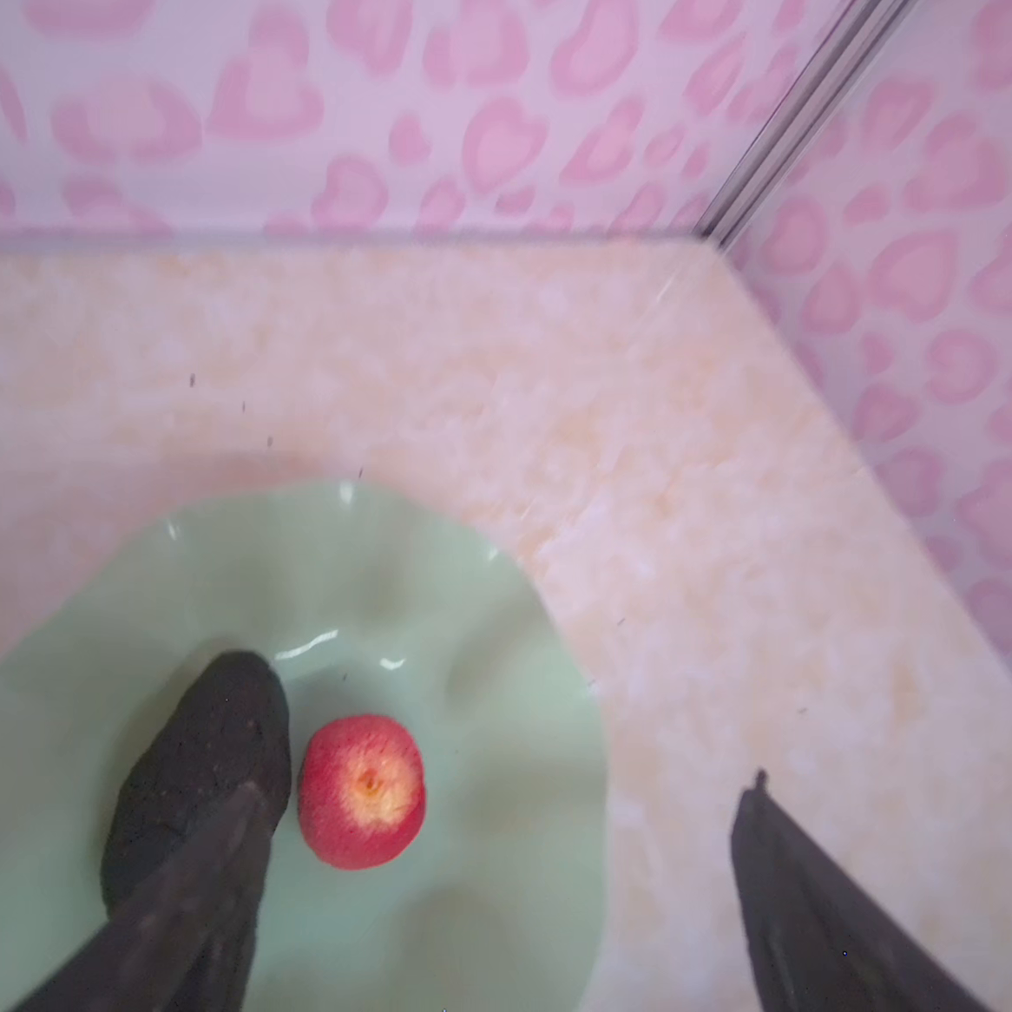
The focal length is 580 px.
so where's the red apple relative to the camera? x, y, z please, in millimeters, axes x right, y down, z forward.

(-51, 106, 219)

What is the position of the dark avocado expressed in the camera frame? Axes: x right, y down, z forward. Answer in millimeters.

(-105, 87, 211)

